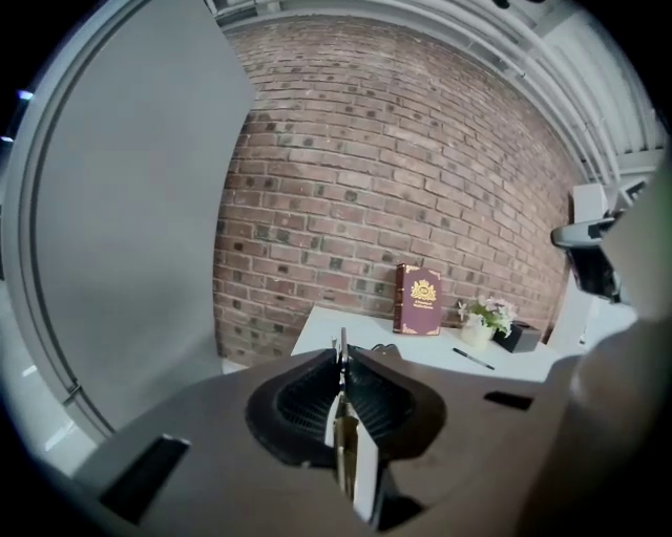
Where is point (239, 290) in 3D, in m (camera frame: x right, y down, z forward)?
(-0.376, 0.088, 0.547)

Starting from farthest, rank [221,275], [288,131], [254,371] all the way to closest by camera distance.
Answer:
[221,275]
[288,131]
[254,371]

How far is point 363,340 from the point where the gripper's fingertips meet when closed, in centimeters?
32.3

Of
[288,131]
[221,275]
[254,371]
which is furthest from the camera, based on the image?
[221,275]

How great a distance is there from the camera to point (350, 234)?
1.692 feet

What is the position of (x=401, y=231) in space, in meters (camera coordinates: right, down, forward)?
(0.220, -0.125, 0.513)

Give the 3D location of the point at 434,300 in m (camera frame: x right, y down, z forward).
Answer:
(0.316, 0.109, 0.464)

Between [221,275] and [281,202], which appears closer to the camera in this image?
[281,202]

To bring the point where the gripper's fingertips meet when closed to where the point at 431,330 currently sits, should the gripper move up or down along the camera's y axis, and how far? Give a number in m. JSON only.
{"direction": "down", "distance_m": 0.147}

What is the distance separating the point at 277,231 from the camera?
51.4cm

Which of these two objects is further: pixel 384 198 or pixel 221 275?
pixel 221 275

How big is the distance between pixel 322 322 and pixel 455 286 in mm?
528

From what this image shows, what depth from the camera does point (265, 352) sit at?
1.935ft

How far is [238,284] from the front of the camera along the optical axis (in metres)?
0.544

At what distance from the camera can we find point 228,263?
53.1cm

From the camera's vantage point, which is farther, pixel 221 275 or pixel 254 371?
pixel 221 275

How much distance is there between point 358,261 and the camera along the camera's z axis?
530 mm

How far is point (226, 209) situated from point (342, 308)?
1.880 feet

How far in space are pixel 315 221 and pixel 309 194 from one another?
96 millimetres

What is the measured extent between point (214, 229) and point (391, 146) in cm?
67.0

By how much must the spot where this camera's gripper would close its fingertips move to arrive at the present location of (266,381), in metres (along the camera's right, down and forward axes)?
(-0.038, -0.005, -0.055)

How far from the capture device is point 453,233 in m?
0.512

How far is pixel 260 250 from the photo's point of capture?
524 millimetres

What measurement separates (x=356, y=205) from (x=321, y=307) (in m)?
0.377

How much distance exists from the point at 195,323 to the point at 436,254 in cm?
87.1

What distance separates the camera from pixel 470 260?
526 millimetres

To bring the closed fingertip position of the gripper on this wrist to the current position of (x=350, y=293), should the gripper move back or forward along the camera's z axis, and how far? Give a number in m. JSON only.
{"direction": "forward", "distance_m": 0.437}
